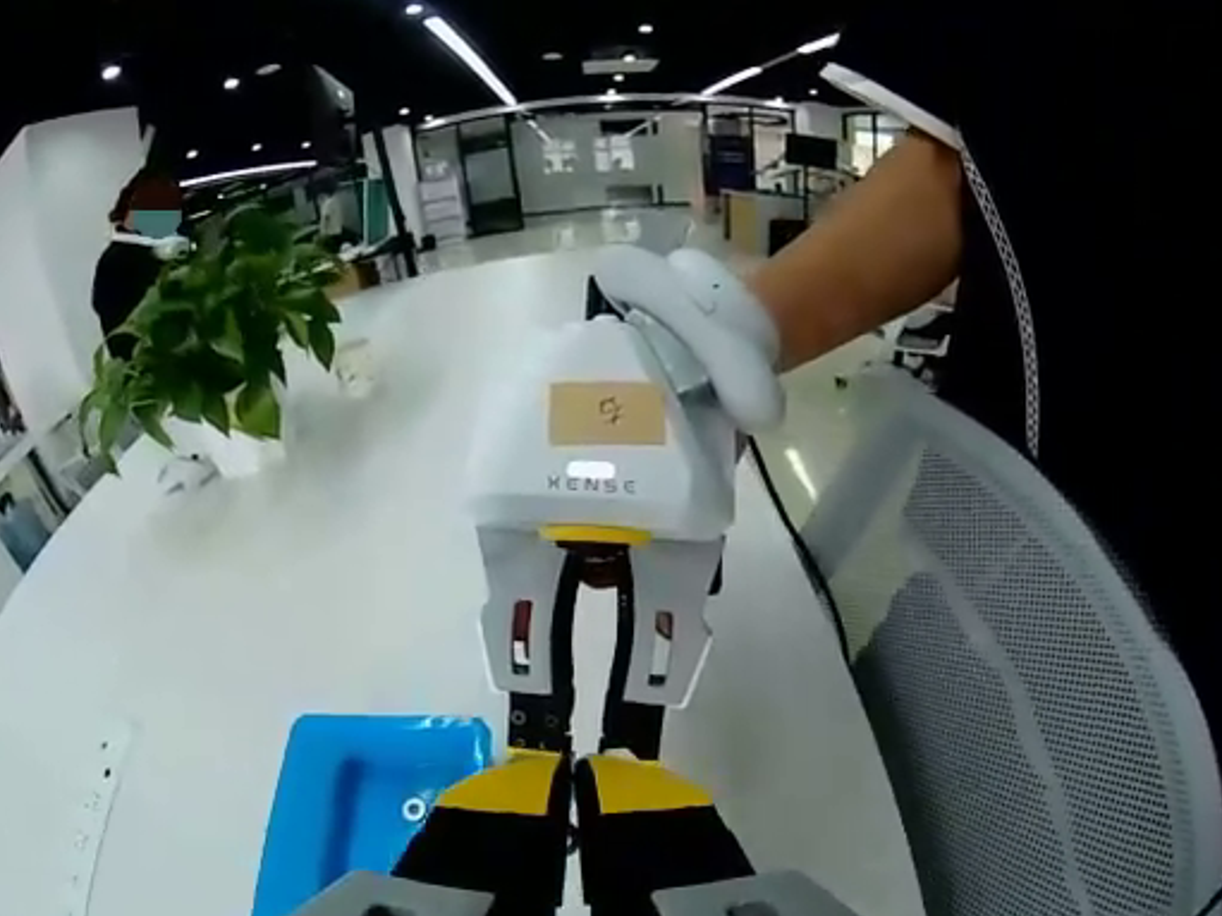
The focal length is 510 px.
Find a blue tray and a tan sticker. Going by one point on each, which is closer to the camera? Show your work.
Blue tray: at (359, 776), depth ≈ 27.0 cm
Tan sticker: at (589, 412), depth ≈ 10.9 cm
Depths: 10.9 < 27.0
Closer: tan sticker
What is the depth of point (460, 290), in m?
1.24
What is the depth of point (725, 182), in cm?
492.3
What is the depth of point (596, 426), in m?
0.11
